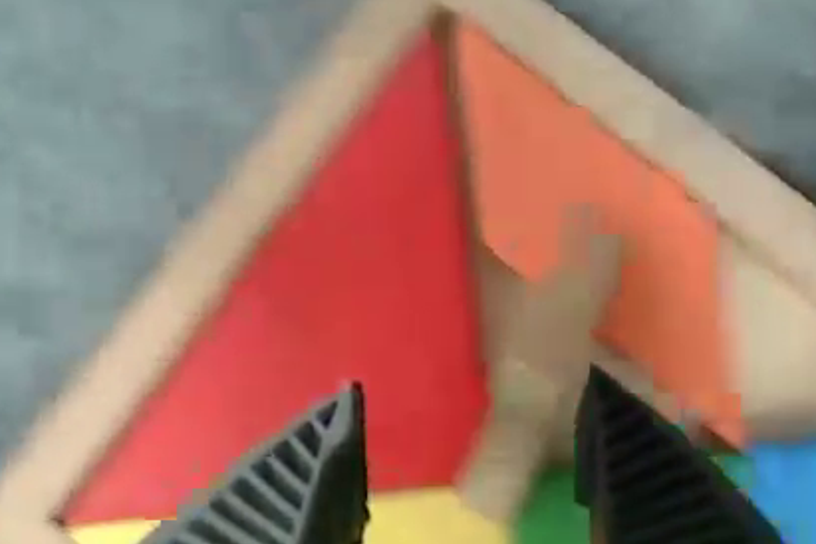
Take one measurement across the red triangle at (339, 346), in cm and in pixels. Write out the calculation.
Actual size ≈ 4.6 cm
Opposite edges: (240, 274), (469, 442)
Apparent size = √((469 - 240)² + (442 - 274)²) = 284 px
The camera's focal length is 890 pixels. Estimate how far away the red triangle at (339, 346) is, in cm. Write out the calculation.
Distance from the camera = focal length × actual size / apparent size = 890 × 4.6 / 284 = 14.4 cm
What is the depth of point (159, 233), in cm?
15.3
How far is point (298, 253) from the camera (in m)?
0.146
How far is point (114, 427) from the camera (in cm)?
14.7
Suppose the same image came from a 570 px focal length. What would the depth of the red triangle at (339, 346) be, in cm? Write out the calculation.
Distance from the camera = focal length × actual size / apparent size = 570 × 4.6 / 284 = 9.2 cm
